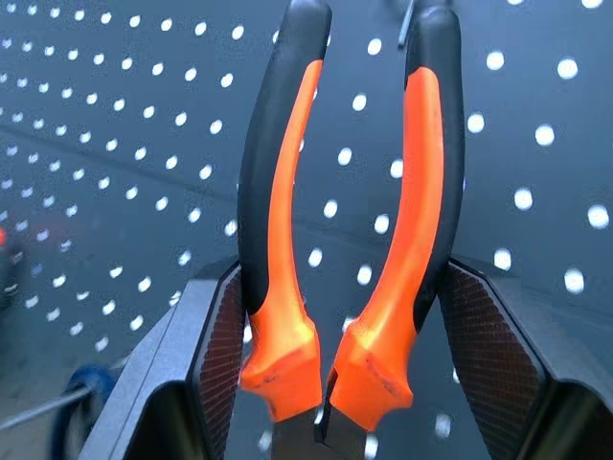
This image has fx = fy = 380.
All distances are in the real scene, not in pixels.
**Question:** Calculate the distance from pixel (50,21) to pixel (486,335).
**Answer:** Approx. 29.9 centimetres.

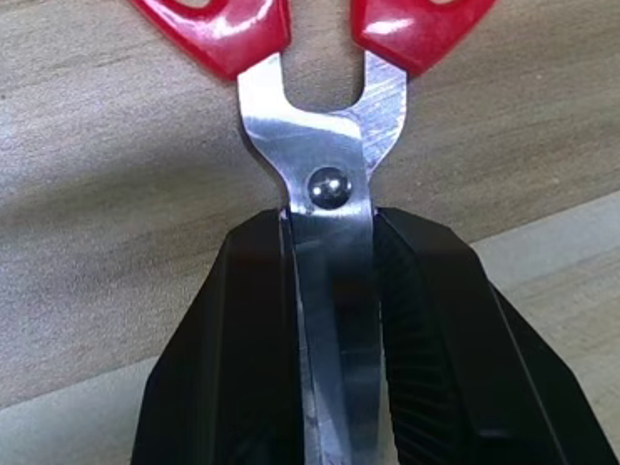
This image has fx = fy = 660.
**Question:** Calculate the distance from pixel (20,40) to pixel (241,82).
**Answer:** Approx. 3.4 centimetres.

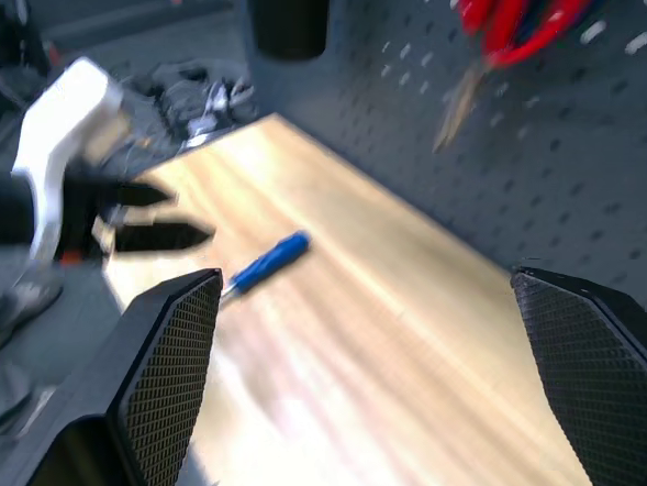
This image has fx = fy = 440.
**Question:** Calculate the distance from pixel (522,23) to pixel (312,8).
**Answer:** Approx. 16.8 centimetres.

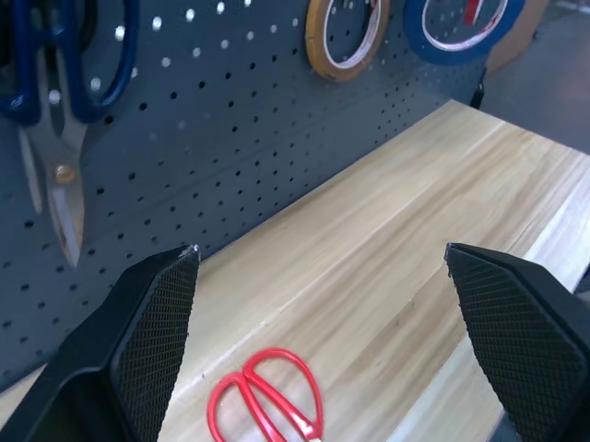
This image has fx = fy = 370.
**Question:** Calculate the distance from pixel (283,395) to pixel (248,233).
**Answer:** Approx. 17.7 centimetres.

